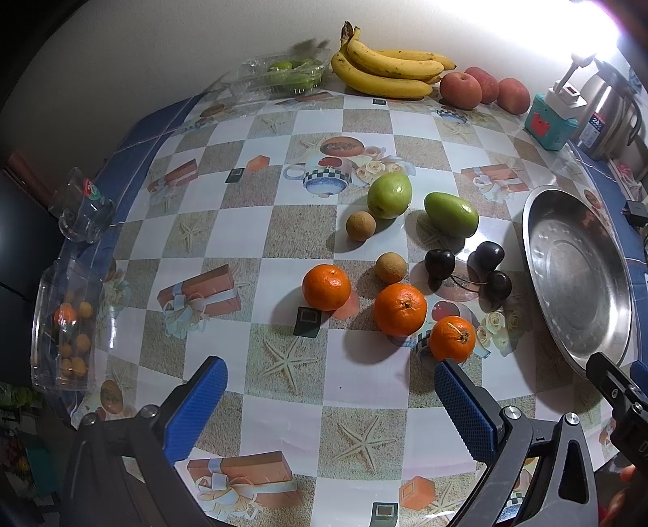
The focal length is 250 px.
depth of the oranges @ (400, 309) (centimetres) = 16.7
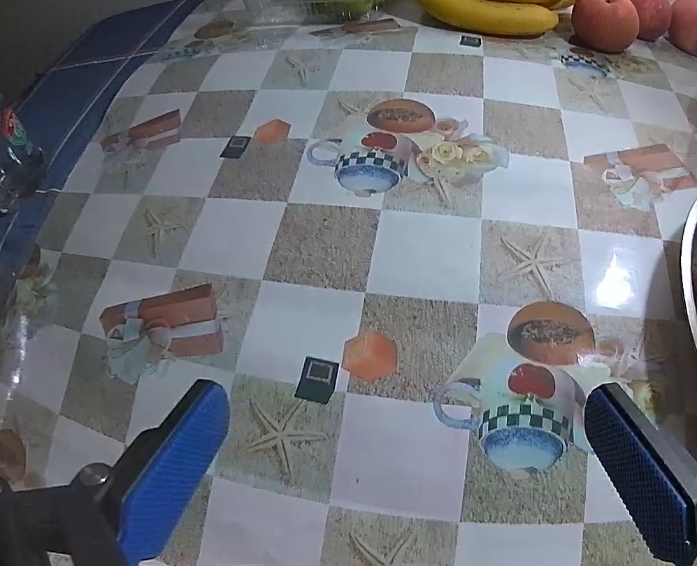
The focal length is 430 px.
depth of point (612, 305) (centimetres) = 22.7
